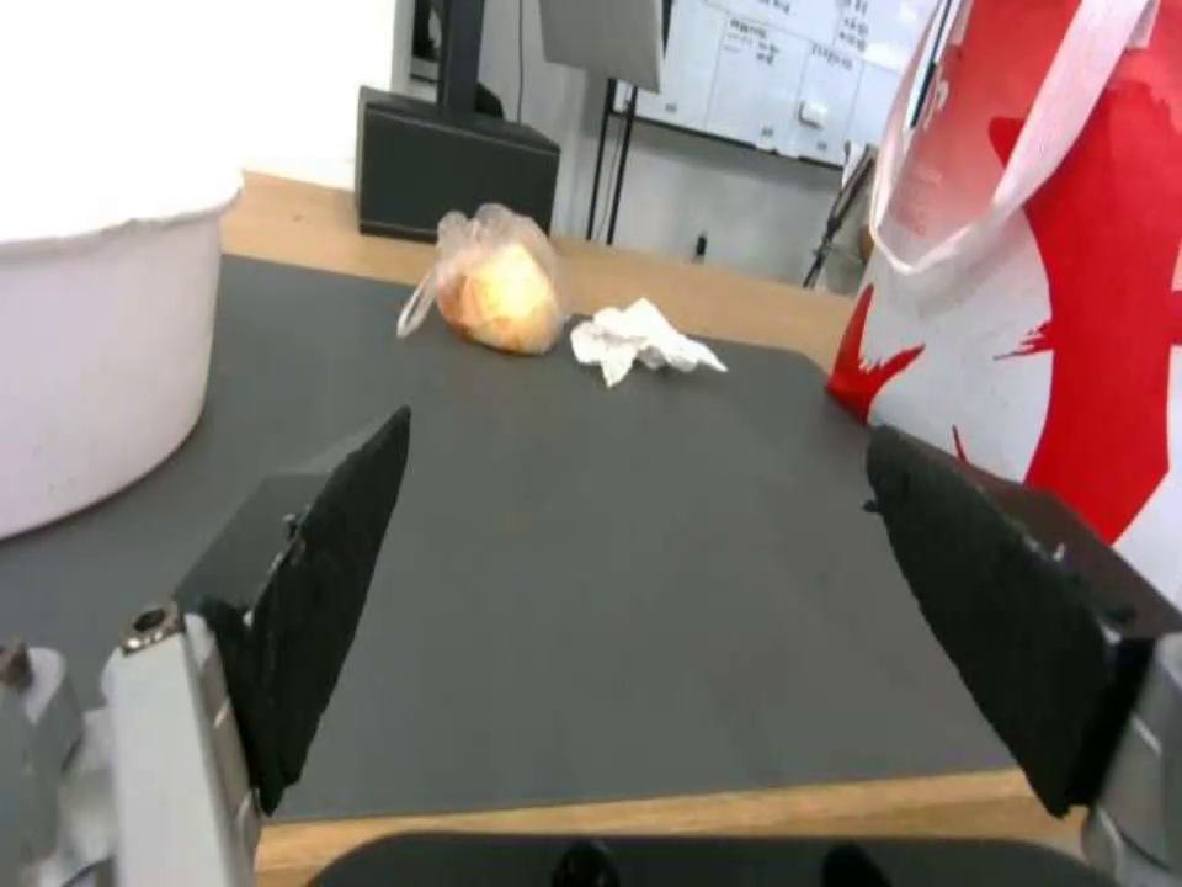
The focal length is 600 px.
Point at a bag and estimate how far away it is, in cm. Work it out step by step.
Pixel: (490, 281)
Endpoints: (478, 341), (497, 204)
Size in the image = √((497 - 478)² + (341 - 204)²) = 138 px
True size ≈ 10.7 cm
Depth = focal length × true size / size in the image = 600 × 10.7 / 138 = 46.5 cm
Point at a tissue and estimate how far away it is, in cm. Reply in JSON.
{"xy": [613, 340], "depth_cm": 47.4}
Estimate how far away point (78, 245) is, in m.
0.189
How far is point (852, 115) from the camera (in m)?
3.106
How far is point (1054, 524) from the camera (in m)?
0.086
